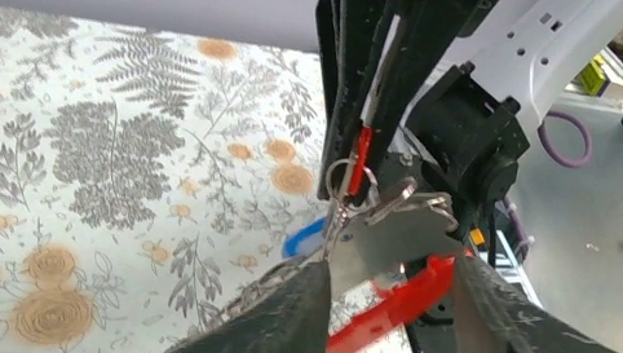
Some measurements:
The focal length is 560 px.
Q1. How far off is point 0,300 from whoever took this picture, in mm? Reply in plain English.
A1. The range from the camera to point 0,300 is 369 millimeters.

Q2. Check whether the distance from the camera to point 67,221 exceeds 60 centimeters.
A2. no

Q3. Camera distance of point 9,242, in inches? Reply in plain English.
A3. Along the camera's viewing axis, point 9,242 is 15.9 inches out.

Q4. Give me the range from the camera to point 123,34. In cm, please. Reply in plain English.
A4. Point 123,34 is at a depth of 62.7 centimeters.

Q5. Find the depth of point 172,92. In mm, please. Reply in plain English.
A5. Seen from the camera, point 172,92 lies at a depth of 569 millimeters.

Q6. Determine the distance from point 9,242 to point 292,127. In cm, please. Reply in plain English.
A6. Point 292,127 lies at a distance from point 9,242 of about 26.5 centimeters.

